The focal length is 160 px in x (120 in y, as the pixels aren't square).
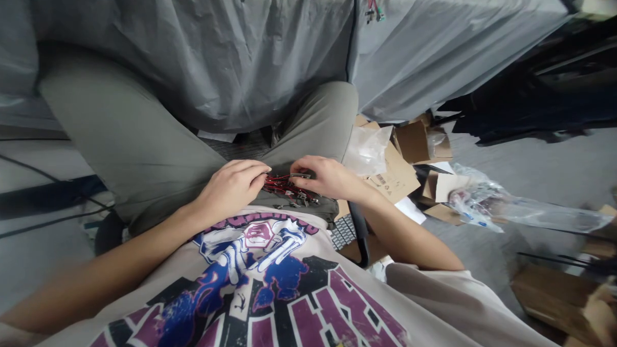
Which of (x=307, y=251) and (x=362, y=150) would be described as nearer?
(x=307, y=251)

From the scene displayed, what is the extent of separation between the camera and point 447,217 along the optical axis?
135.0cm

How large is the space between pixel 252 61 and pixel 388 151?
79.4 centimetres

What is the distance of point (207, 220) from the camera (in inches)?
8.16

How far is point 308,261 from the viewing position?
22.5 cm

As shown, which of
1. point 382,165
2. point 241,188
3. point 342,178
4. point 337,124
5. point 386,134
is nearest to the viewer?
point 241,188

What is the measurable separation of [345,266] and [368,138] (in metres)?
0.668

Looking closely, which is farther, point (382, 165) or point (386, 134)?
point (382, 165)

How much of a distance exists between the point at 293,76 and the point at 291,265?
0.467 meters

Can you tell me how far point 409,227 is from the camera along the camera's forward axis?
0.278m

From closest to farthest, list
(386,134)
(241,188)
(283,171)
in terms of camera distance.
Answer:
1. (241,188)
2. (283,171)
3. (386,134)

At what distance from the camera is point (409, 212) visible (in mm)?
1255

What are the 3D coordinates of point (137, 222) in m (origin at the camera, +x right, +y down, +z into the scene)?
(-0.307, 0.115, 0.253)

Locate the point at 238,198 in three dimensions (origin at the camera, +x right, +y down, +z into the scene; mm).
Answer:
(-106, 49, 232)

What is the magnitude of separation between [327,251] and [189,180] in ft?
1.008

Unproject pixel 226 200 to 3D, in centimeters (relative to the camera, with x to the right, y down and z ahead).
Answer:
(-11.8, 5.0, 21.8)

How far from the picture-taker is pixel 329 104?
0.377m

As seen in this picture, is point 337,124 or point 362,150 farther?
point 362,150

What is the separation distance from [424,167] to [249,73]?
1.517 metres

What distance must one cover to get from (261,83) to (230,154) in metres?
0.569

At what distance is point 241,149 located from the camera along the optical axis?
32.47 inches

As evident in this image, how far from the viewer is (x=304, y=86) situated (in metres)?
0.440

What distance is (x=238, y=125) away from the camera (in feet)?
1.739
